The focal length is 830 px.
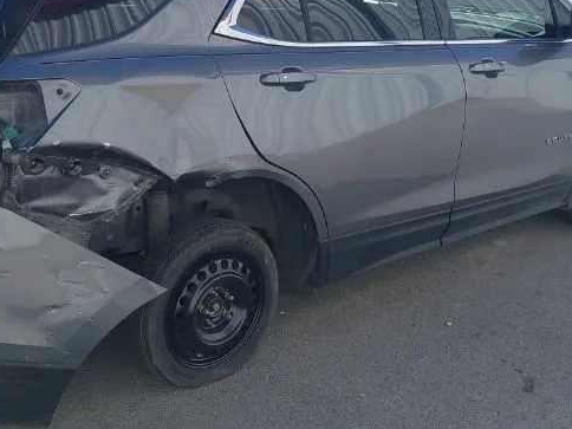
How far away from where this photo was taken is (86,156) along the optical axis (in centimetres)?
282

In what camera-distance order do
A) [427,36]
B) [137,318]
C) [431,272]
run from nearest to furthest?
[137,318] < [427,36] < [431,272]

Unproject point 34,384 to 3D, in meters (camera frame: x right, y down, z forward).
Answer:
(-0.87, 0.59, 2.86)

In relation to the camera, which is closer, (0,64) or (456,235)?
(0,64)

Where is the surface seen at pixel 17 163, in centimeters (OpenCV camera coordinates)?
(-89, -17, 271)

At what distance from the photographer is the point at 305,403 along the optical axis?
341 centimetres

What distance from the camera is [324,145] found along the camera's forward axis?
3.48 m

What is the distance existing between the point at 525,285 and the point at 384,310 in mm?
877

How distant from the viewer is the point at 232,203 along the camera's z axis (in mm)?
3470

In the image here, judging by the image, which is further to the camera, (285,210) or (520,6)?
(520,6)

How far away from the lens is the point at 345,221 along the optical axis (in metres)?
3.74

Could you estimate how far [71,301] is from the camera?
9.30 feet

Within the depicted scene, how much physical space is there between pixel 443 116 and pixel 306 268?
960 mm

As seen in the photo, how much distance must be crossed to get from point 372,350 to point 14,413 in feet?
5.40

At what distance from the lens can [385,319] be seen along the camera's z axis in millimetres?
4150

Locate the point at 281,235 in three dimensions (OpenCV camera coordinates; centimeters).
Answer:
(-2, 9, 374)

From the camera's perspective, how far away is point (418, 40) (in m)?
3.88

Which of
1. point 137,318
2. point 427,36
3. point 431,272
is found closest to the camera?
point 137,318

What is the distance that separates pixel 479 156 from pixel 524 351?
95 centimetres

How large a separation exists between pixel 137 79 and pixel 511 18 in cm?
238

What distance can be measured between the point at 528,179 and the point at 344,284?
1.15 m

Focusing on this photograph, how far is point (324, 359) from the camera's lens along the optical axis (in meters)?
3.75

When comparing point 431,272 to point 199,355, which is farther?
point 431,272
